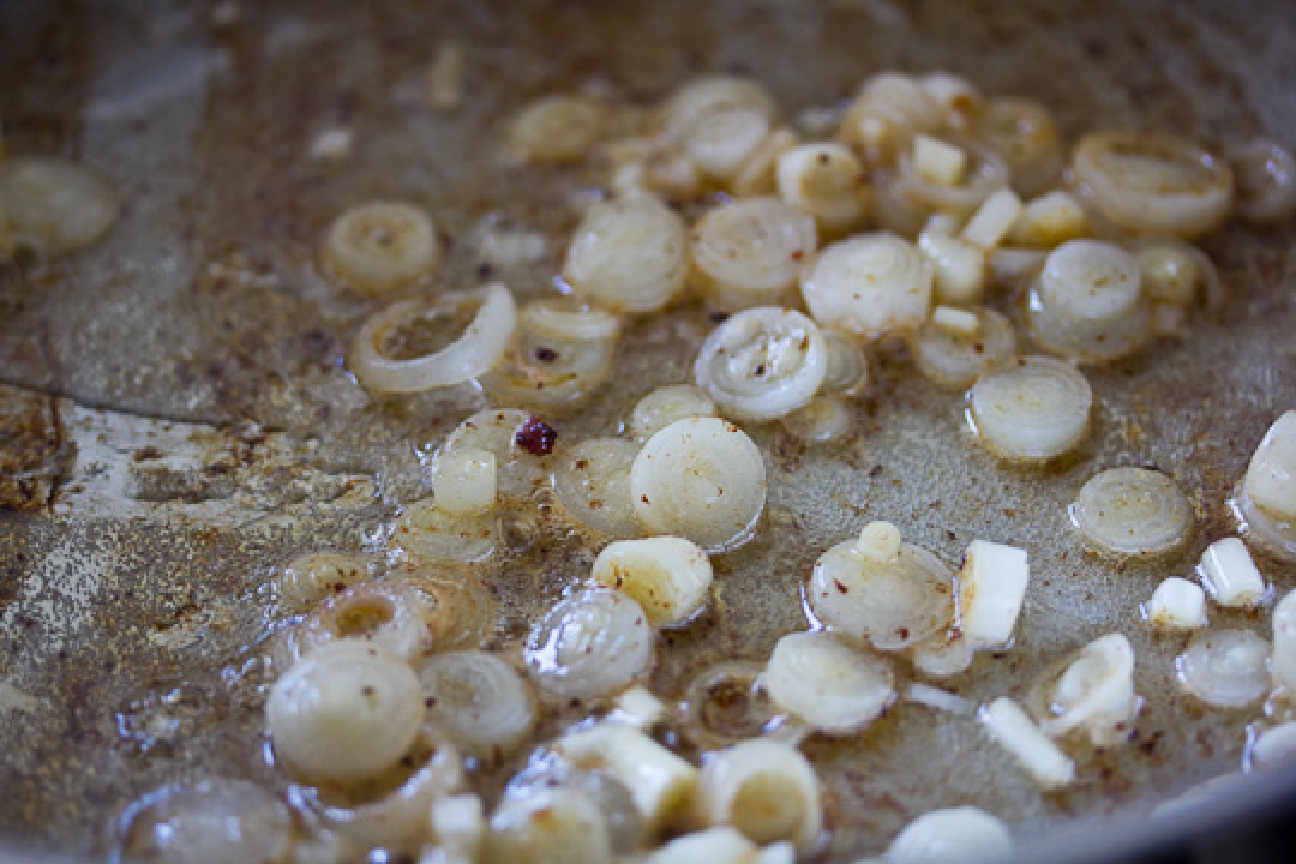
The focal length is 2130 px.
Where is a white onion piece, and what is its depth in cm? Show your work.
Pixel: (442, 361)
Edges: (351, 368), (517, 315)
Span in pixels = √((517 − 351)² + (368 − 315)²) = 174 px
Actual span ≈ 1.9 cm
Depth = focal length × actual span / span in pixels = 2130 × 1.9 / 174 = 23.3 cm
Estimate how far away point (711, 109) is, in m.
0.267
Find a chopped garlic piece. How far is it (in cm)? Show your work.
Pixel: (1028, 742)
Edges: (990, 704), (1069, 783)
Span in pixels = √((1069 − 990)² + (783 − 704)²) = 112 px
Actual span ≈ 1.1 cm
Depth = focal length × actual span / span in pixels = 2130 × 1.1 / 112 = 20.9 cm
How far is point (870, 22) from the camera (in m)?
0.291
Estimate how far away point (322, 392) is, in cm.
24.2
